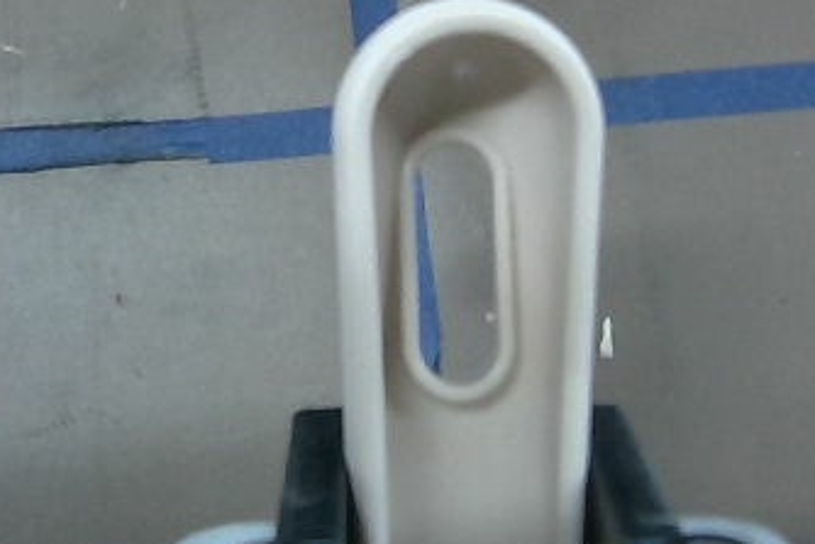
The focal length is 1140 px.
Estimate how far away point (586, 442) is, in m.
0.144
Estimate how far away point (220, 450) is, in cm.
22.5
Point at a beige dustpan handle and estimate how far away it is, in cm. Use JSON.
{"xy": [467, 469], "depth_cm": 15.7}
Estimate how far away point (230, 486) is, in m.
0.223
